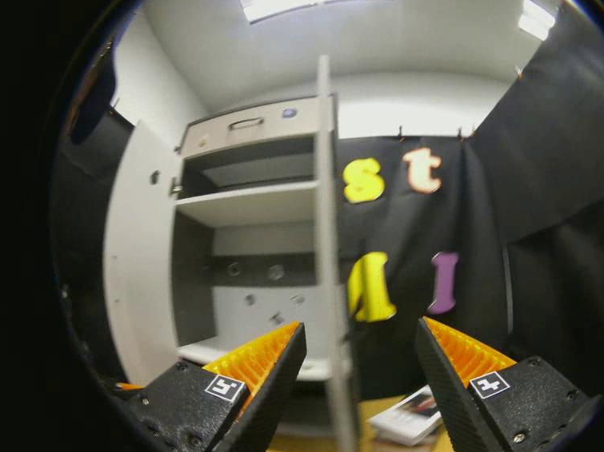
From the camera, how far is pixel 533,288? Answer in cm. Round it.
52 centimetres
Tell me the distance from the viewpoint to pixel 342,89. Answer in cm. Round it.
124 centimetres
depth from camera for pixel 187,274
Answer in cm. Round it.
73 centimetres
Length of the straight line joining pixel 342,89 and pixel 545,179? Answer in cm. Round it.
123 centimetres
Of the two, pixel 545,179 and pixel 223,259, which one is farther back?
Pixel 223,259
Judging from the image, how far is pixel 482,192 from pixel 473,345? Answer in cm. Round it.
101 centimetres
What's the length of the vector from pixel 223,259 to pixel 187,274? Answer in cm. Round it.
16 centimetres
